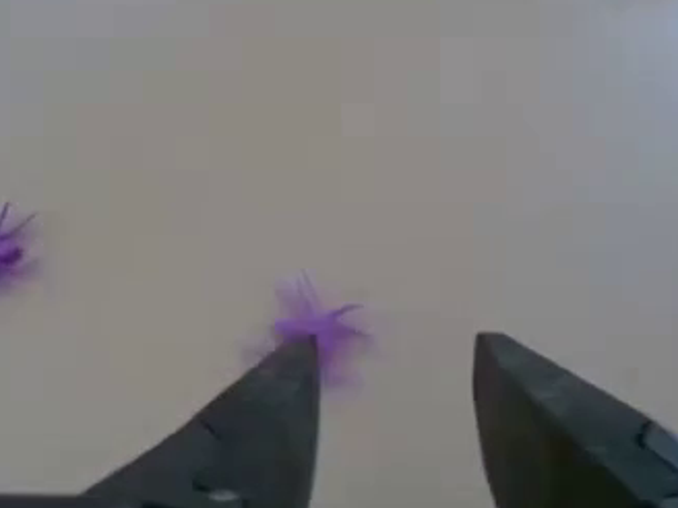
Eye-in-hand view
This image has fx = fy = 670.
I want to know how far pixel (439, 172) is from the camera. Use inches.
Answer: About 8 in
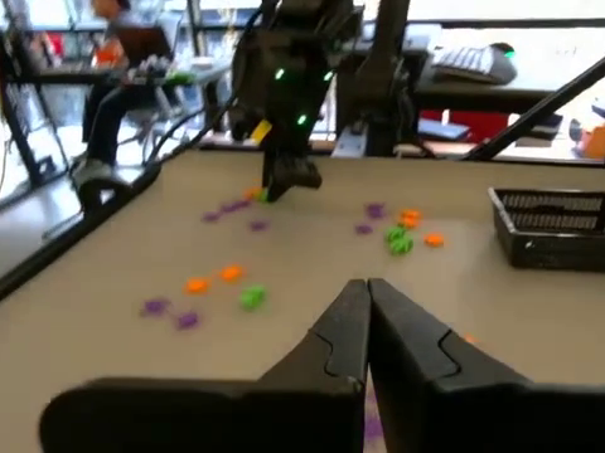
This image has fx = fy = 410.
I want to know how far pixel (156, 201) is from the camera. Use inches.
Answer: About 24 in
